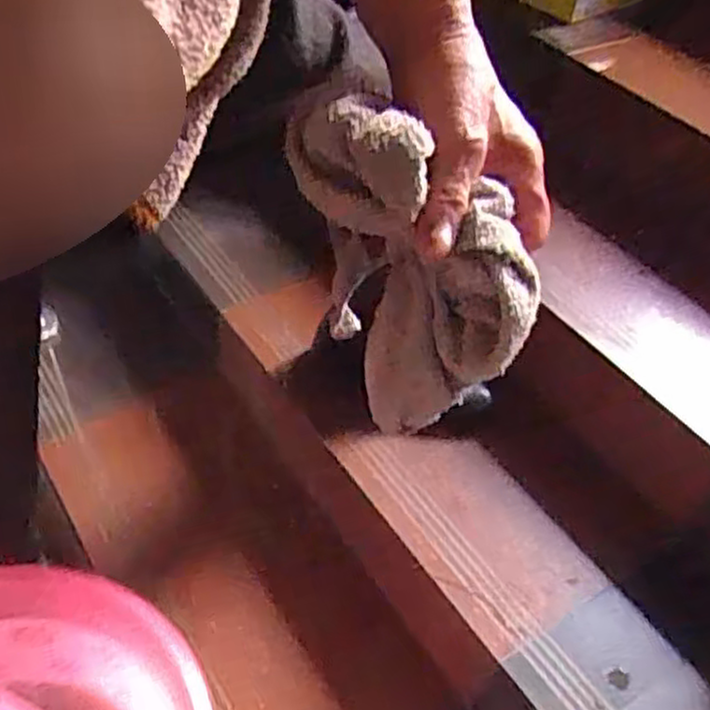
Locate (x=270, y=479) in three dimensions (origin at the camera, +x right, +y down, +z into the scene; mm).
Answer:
(-117, 173, 1027)

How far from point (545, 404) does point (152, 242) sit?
640 millimetres

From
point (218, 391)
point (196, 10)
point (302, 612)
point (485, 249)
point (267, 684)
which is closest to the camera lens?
point (196, 10)

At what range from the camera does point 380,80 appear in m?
0.509

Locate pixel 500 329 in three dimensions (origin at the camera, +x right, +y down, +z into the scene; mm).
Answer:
(76, -13, 399)

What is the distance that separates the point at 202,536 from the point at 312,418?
0.218 m

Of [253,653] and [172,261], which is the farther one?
[172,261]

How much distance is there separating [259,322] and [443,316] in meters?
0.677

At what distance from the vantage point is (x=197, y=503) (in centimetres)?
101.2

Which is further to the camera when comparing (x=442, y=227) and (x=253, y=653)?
(x=253, y=653)

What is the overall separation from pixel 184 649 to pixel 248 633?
14.16 inches

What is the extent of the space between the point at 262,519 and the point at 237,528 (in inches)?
1.42

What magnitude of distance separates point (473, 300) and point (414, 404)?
0.098 meters

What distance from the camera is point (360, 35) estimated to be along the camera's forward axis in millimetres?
518

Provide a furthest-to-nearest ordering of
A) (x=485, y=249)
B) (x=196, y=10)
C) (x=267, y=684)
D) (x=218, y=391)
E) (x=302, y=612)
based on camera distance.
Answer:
(x=218, y=391), (x=302, y=612), (x=267, y=684), (x=485, y=249), (x=196, y=10)

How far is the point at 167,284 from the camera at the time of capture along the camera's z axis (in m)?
1.152

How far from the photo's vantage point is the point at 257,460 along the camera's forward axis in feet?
3.410

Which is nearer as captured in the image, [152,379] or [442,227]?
[442,227]

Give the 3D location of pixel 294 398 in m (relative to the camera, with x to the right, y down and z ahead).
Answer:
(-0.086, 0.062, 1.055)

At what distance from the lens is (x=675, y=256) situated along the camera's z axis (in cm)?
109.5

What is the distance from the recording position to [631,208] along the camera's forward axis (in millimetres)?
1161

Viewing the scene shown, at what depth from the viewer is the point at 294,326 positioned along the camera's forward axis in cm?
107.7

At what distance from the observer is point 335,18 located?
0.526 m
